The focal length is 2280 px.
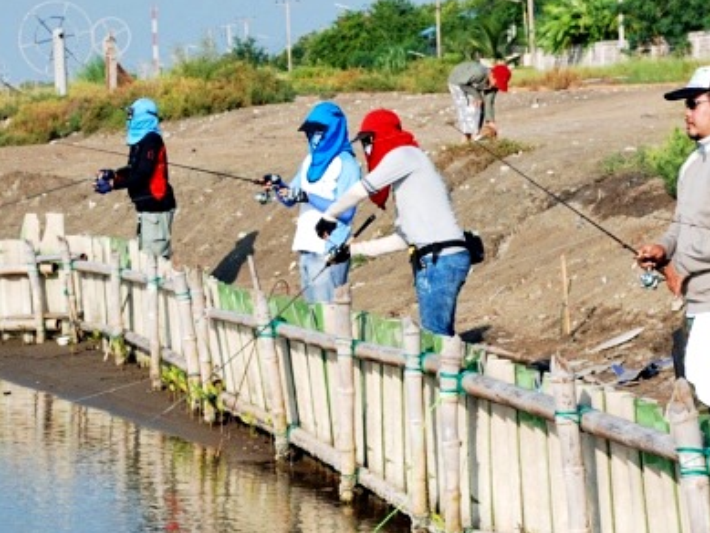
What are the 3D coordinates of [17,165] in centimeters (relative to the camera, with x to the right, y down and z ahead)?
(-462, -139, 3113)

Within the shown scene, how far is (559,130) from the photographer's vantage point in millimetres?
27510

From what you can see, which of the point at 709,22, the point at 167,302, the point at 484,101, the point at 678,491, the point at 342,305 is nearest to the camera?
the point at 678,491

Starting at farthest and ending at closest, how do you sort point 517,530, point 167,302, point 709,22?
point 709,22 → point 167,302 → point 517,530

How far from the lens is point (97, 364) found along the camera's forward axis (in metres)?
19.5

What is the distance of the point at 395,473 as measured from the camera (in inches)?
448

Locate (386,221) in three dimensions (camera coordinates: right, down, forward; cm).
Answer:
(29, -42, 2166)

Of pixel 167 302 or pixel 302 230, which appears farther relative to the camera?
pixel 167 302

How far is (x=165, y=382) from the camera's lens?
17.2 metres

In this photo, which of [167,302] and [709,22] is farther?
[709,22]

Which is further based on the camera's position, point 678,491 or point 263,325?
point 263,325

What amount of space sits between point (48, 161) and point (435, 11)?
142 feet

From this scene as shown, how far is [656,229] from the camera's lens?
1718 cm

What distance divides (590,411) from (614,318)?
21.9 ft

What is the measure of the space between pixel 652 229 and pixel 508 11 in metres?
52.1

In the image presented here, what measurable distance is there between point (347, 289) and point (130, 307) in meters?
6.95

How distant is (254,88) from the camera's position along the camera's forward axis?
38567 millimetres

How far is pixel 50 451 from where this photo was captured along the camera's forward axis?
14.9m

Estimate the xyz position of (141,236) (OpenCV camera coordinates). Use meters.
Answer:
(-1.72, -0.24, 18.42)

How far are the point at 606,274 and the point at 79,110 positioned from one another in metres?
22.8

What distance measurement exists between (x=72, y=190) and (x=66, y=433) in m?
12.0

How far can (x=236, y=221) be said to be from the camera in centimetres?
2401

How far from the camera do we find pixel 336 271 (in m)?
13.6
